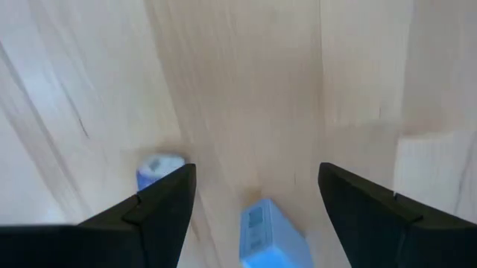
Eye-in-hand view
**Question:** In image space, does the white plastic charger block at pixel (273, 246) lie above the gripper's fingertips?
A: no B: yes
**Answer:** A

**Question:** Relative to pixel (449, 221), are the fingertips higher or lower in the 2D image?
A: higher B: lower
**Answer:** A

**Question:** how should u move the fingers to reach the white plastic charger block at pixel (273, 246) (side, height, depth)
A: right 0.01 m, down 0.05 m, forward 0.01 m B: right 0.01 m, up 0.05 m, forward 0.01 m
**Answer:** A

